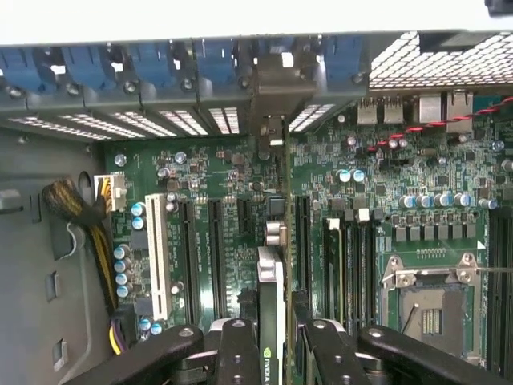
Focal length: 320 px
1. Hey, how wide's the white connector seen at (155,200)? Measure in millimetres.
13 mm
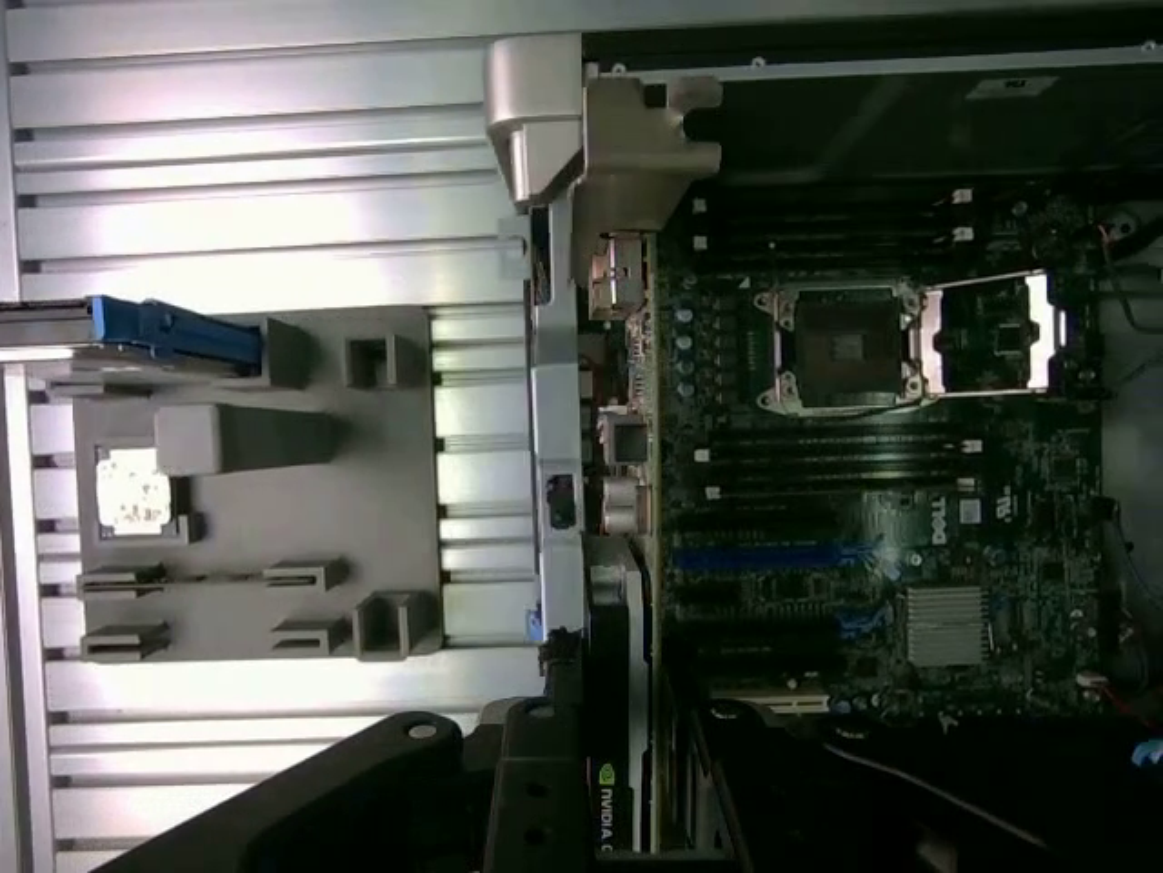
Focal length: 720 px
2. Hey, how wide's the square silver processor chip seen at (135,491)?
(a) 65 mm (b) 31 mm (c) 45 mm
(c)
